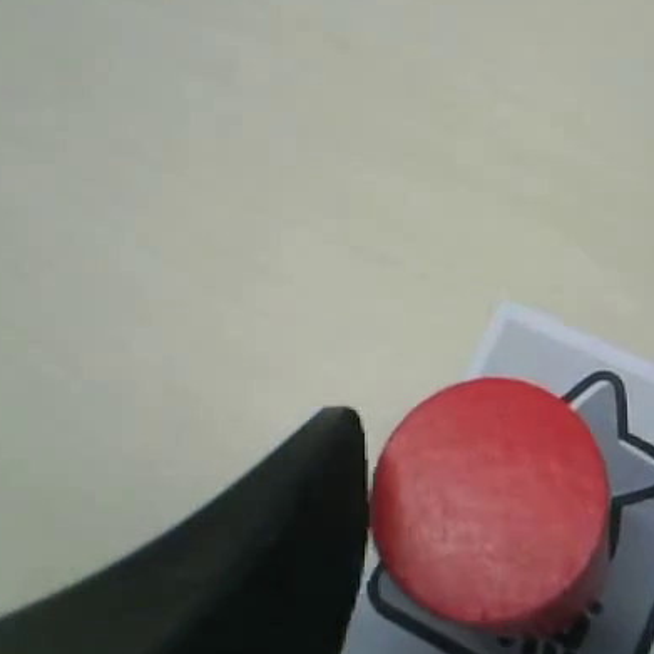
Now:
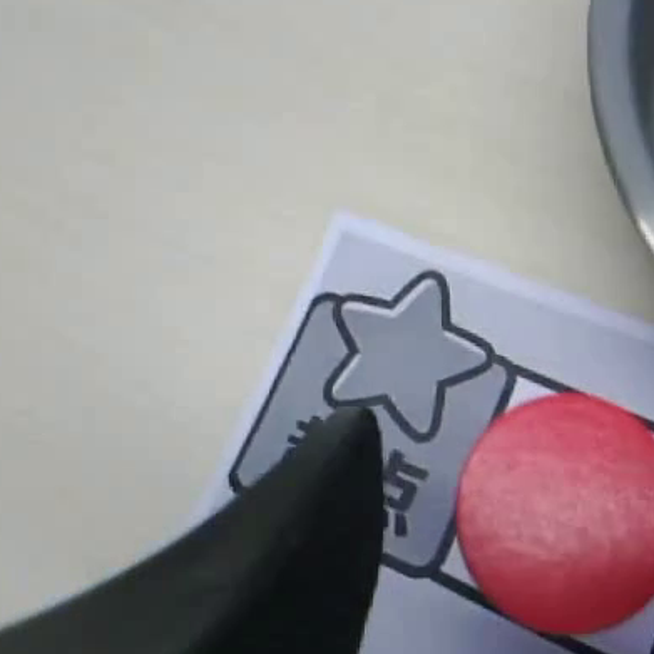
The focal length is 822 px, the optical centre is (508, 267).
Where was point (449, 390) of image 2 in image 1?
[626, 509]
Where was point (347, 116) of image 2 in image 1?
[513, 193]
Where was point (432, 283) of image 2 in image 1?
[607, 385]
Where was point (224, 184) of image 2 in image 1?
[378, 255]
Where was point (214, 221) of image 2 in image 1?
[366, 294]
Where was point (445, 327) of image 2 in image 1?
[622, 436]
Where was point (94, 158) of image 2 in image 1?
[238, 213]
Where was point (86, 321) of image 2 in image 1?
[220, 391]
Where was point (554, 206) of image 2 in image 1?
out of view
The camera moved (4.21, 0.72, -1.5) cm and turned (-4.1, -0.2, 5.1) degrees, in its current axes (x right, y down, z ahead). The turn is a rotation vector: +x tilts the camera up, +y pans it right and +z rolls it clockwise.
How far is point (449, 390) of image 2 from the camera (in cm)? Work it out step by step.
Same point in image 1: (626, 509)
Lens distortion: small
With the camera's turn undone = (626, 509) rotated by (4.1, 0.2, -5.1) degrees = (645, 435)
Parallax in x = 645 - 449 = 196 px
Pixels from centre = 645 - 508 = 137 px
Depth = (focal length * move right - pixels from centre * move ahead) / parallax = (822 * 4.21 - 137 * (-1.5)) / 196 = (3460.62 - (-205.5)) / 196 = 3666.12 / 196 = 18.7 cm
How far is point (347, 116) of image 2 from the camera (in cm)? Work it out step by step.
Same point in image 1: (513, 193)
Lens distortion: small
With the camera's turn undone = (513, 193) rotated by (4.1, 0.2, -5.1) degrees = (507, 133)
Parallax in x = 507 - 347 = 160 px
Pixels from centre = 507 - 508 = -1 px
Depth = (focal length * move right - pixels from centre * move ahead) / parallax = (822 * 4.21 - (-1) * (-1.5)) / 160 = (3460.62 - 1.5) / 160 = 3459.12 / 160 = 21.6 cm
